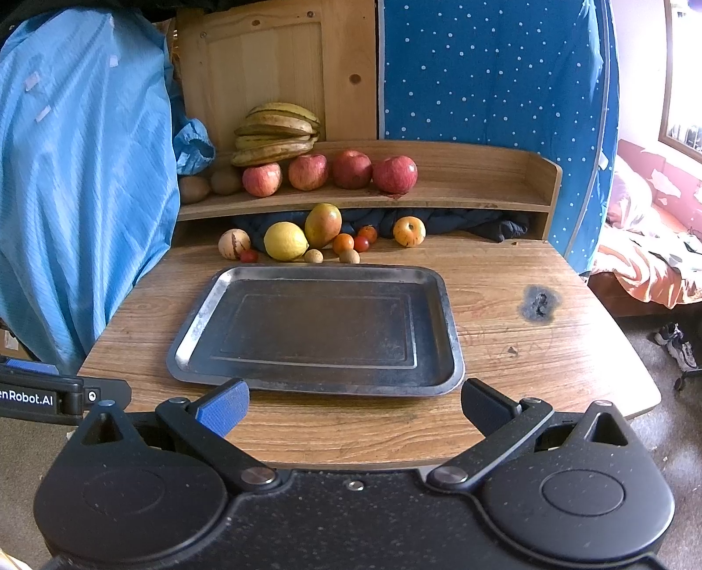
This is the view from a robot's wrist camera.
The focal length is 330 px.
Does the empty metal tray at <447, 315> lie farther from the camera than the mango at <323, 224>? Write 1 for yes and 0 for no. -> 0
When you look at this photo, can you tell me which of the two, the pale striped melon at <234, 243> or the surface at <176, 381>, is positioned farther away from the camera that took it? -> The pale striped melon at <234, 243> is the more distant one.
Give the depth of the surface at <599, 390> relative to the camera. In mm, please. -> About 266 millimeters.
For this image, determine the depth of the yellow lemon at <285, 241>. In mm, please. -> I'd estimate 438 millimeters.
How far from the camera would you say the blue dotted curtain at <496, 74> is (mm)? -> That's 420 millimeters.
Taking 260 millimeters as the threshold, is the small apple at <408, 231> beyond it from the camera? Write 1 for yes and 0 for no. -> 1
